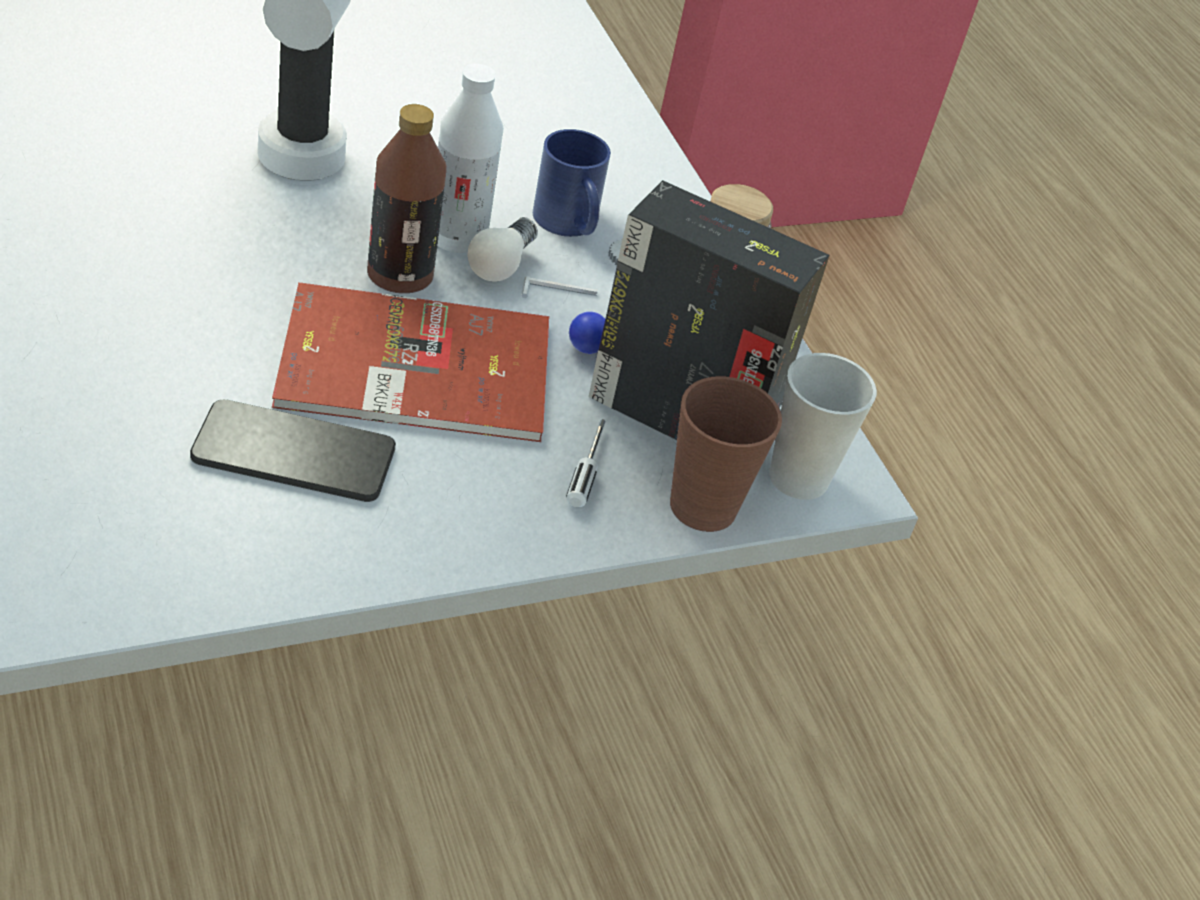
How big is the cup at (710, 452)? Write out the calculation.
Real size ≈ 12.8 cm
Edges: (678, 519), (746, 382)
Size in the image = √((746 − 678)² + (519 − 382)²) = 153 px
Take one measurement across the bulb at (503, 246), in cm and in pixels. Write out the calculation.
Real size ≈ 4.5 cm
Edges: (480, 232), (520, 257)
Size in the image = √((520 − 480)² + (257 − 232)²) = 47 px
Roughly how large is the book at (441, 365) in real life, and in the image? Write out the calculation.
Real size ≈ 23.1 cm
Edges: (284, 345), (545, 379)
Size in the image = √((545 − 284)² + (379 − 345)²) = 263 px
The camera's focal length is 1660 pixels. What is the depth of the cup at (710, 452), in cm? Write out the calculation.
Distance = focal length × real size ÷ size in the image = 1660 × 12.8 ÷ 153 = 138.9 cm
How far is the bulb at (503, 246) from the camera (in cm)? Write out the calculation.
Distance = focal length × real size ÷ size in the image = 1660 × 4.5 ÷ 47 = 158.9 cm
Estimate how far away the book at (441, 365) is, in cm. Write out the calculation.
Distance = focal length × real size ÷ size in the image = 1660 × 23.1 ÷ 263 = 145.8 cm
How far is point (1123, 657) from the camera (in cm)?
238.3
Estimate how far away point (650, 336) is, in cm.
141.2
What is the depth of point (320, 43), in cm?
154.2
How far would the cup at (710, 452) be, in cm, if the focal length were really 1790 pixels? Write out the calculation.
Distance = focal length × real size ÷ size in the image = 1790 × 12.8 ÷ 153 = 149.8 cm
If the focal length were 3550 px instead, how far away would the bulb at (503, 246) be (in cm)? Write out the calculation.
Distance = focal length × real size ÷ size in the image = 3550 × 4.5 ÷ 47 = 339.9 cm
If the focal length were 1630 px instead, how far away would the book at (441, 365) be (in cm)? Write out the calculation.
Distance = focal length × real size ÷ size in the image = 1630 × 23.1 ÷ 263 = 143.2 cm
